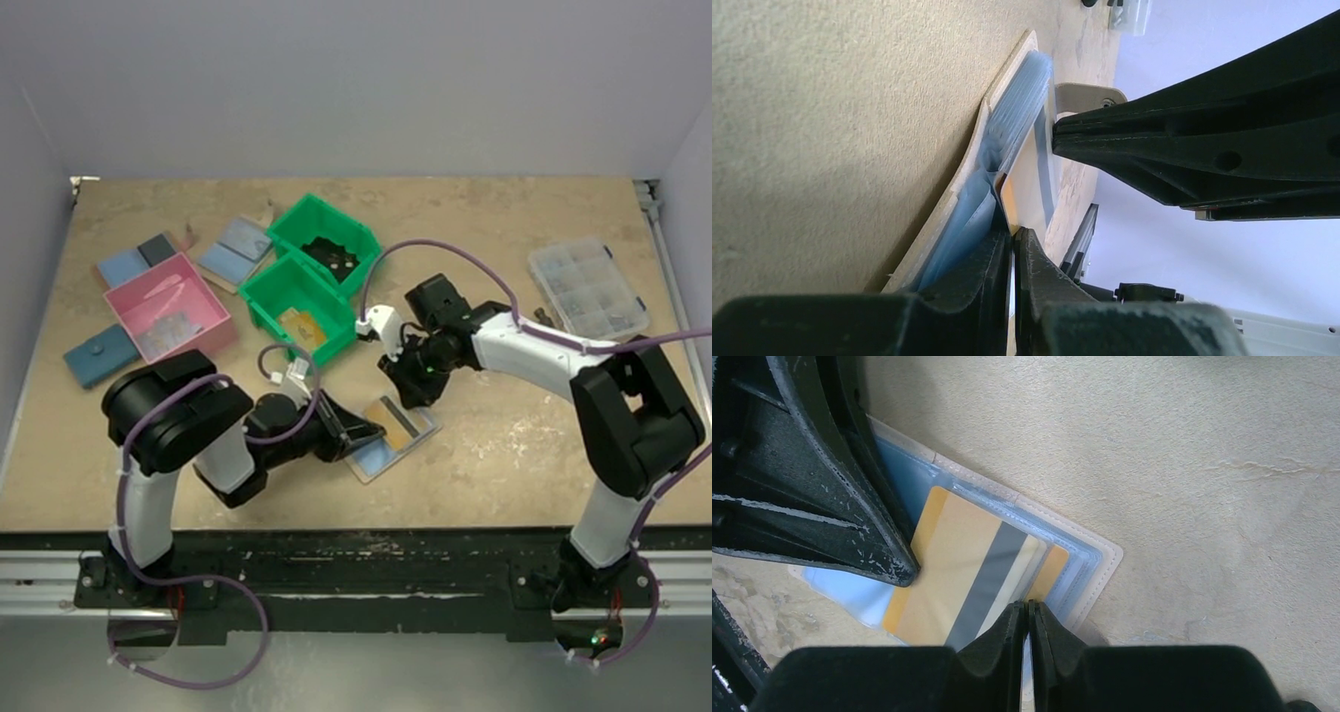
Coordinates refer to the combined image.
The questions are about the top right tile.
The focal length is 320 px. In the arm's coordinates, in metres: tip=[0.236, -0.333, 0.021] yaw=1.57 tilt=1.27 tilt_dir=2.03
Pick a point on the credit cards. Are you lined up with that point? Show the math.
Credit cards: pixel (1006, 194)
Going straight down, the gripper lands at: (1014, 232)
Offset right in the picture: about -0.006 m
Offset up in the picture: about 0.022 m
Picture right, in the arm's axes = (cos(yaw), sin(yaw)) = (cos(1.57), sin(1.57)) = (0.001, 1.000)
Picture up, in the arm's axes = (-sin(yaw), cos(yaw)) = (-1.000, 0.001)
Move = offset right * picture right + offset up * picture up = -0.006 * (0.001, 1.000) + 0.022 * (-1.000, 0.001) = (-0.022, -0.006) m
Target = tip + move = (0.236, -0.333) + (-0.022, -0.006) = (0.214, -0.339) m
Distance to move = sqrt((-0.022)^2 + (-0.006)^2) = 0.023 m
Lined up (within 0.02 m)? 0.023 >= 0.02, so no
